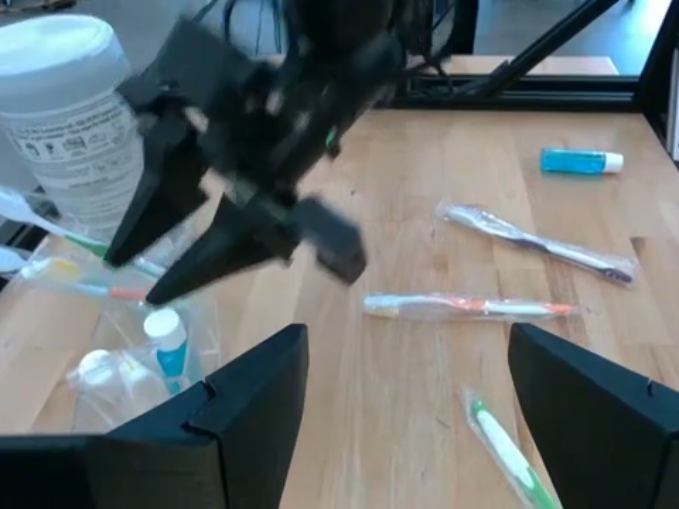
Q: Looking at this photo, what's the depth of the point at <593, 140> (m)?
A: roughly 0.569m
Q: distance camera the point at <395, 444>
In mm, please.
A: roughly 329mm
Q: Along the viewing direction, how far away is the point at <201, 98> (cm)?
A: roughly 22.4cm
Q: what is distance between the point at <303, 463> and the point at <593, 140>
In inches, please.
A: roughly 20.5in
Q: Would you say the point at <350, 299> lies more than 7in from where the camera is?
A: yes
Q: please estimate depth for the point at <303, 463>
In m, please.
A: roughly 0.326m
